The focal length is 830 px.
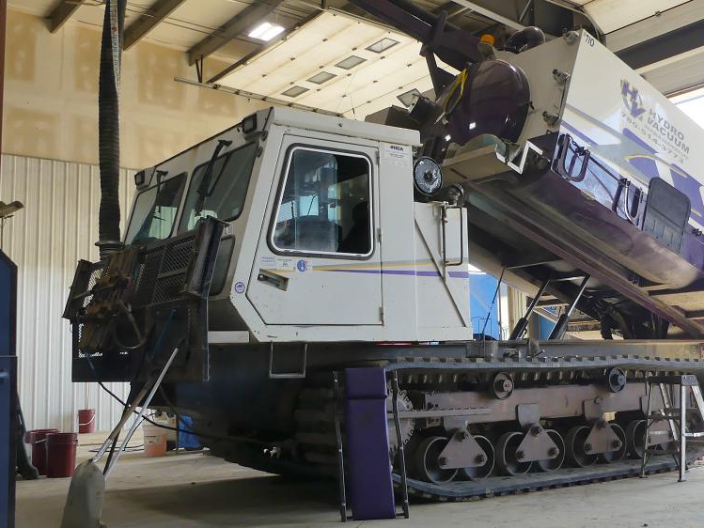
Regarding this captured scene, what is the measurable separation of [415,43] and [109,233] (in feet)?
30.6

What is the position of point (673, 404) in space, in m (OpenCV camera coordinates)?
(3.44, 1.50, 8.81)

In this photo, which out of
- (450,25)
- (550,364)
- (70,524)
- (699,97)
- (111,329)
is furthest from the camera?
(699,97)

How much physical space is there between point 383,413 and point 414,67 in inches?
451

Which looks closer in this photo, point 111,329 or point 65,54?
point 111,329

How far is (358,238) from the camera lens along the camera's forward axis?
6207 mm

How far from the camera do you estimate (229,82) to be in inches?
683

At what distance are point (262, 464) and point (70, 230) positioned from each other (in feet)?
32.1

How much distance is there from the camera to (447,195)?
275 inches

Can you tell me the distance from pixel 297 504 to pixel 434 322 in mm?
1925

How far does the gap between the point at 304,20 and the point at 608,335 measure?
819 centimetres

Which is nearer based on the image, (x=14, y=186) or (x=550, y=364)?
(x=550, y=364)

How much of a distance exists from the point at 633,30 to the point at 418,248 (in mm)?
9126

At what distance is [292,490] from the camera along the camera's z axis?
7.73 meters

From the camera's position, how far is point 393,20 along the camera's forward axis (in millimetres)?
8389

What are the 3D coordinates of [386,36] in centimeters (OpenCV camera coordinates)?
(63, -414, 1498)

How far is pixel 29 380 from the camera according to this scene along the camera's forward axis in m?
14.8

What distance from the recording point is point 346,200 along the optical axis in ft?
20.4

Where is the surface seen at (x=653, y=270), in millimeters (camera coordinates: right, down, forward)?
(2971, 60, 8116)

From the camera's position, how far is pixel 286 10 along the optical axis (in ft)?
47.9

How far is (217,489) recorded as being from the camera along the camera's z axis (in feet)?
26.3

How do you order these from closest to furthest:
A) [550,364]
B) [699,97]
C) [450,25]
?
[550,364] → [450,25] → [699,97]

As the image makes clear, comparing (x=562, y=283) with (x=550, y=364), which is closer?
(x=550, y=364)
